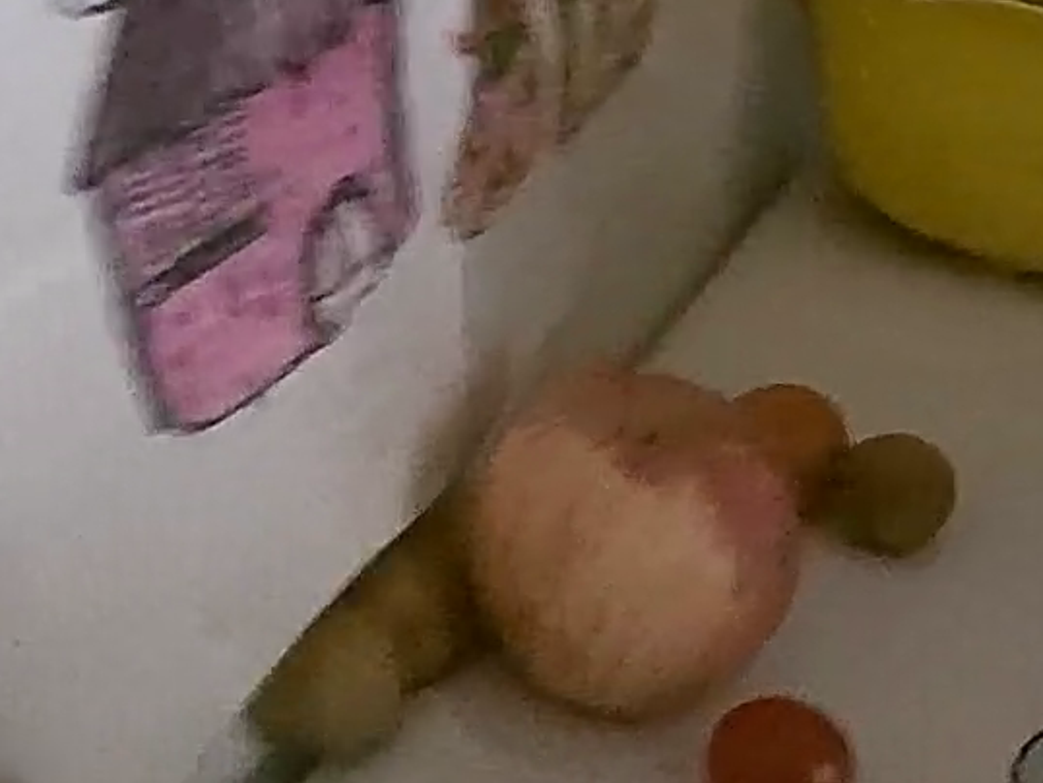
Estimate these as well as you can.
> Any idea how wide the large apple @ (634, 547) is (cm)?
5.9 cm
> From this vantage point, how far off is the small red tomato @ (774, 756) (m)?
0.251 m
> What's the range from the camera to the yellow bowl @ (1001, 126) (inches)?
17.2 in
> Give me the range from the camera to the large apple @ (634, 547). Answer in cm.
25.2 cm
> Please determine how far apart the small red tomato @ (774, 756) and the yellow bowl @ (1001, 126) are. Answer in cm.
26.4 cm
